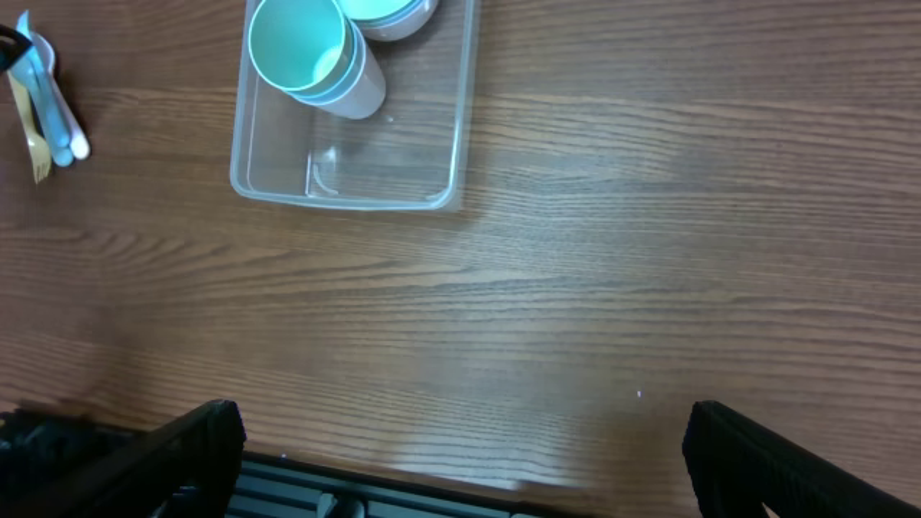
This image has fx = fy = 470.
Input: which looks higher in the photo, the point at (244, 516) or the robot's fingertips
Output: The robot's fingertips
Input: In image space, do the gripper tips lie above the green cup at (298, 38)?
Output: No
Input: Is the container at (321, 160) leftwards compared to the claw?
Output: Yes
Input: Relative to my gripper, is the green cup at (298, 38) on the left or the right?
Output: Left
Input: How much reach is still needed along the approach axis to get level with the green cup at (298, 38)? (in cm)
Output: 33.5cm
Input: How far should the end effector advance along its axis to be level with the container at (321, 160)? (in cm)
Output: 38.9cm
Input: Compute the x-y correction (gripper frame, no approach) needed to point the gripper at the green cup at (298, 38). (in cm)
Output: 12.8cm to the left; 7.6cm up
